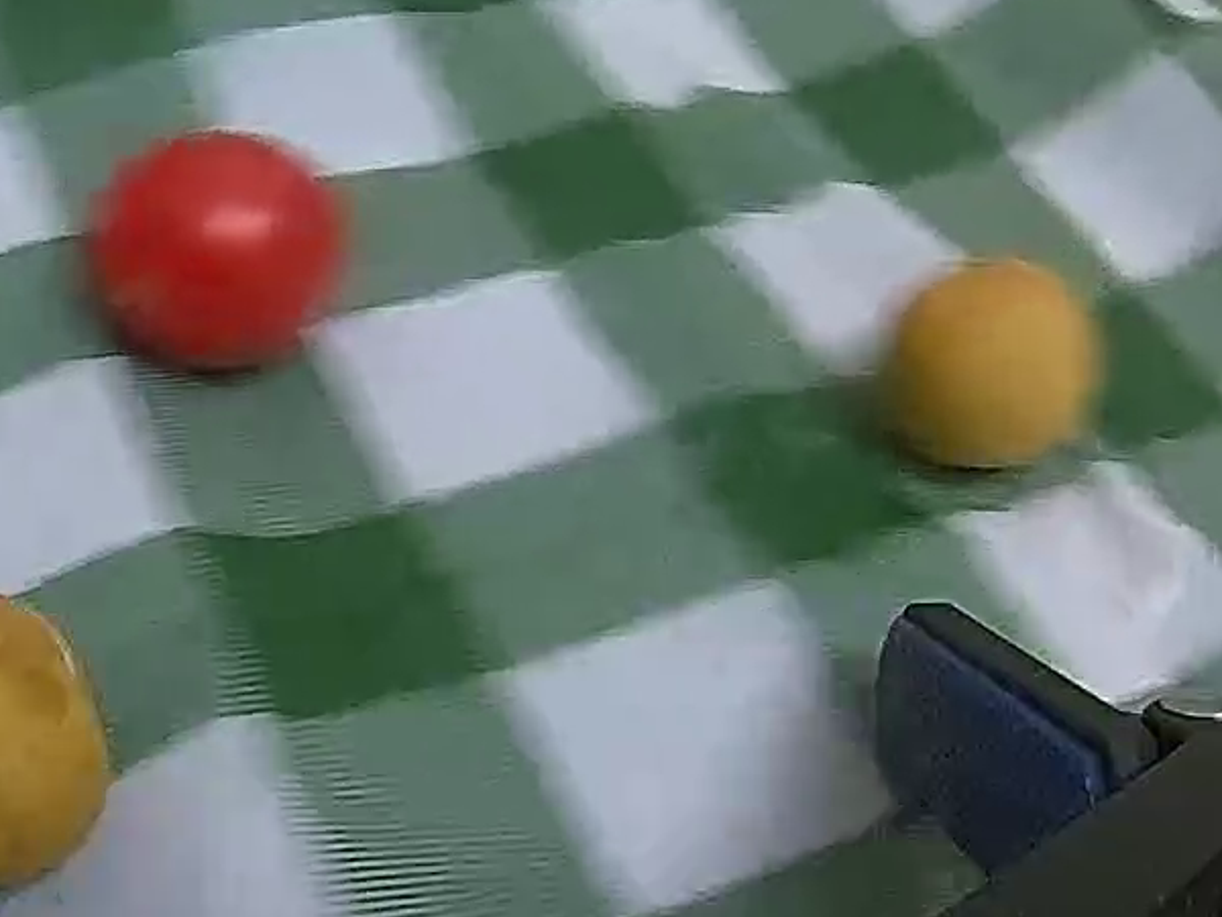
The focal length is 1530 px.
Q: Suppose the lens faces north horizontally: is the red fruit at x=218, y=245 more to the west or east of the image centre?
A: West.
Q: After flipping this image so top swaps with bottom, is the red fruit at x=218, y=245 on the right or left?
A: Left.
